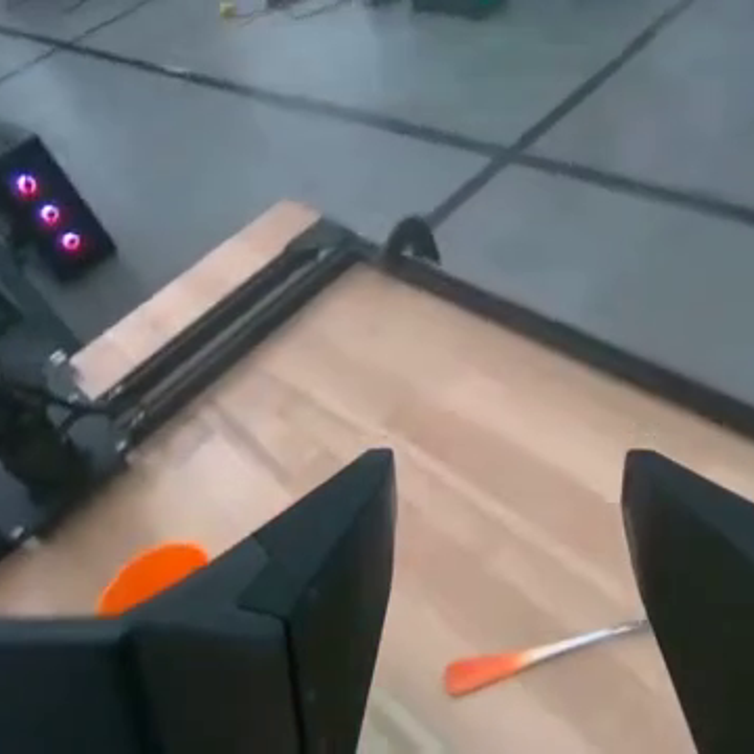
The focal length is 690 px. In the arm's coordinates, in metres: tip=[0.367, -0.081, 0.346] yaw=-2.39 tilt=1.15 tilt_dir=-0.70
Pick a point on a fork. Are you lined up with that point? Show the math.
Fork: pixel (543, 658)
Where the gripper would land if lowered vertically: below the image
Error right in the image: about -0.046 m
Error up in the image: about 0.112 m
Image right, in the arm's axes = (cos(yaw), sin(yaw)) = (cos(-2.39), sin(-2.39)) = (-0.731, -0.683)
Image up, in the arm's axes = (-sin(yaw), cos(yaw)) = (0.683, -0.731)
Move = error right * image right + error up * image up = -0.046 * (-0.731, -0.683) + 0.112 * (0.683, -0.731) = (0.110, -0.050) m
Target = tip + move = (0.367, -0.081) + (0.110, -0.050) = (0.477, -0.131) m
Length of the move = sqrt(0.110^2 + (-0.050)^2) = 0.121 m
Lined up (within 0.02 m)? 0.121 >= 0.02, so no
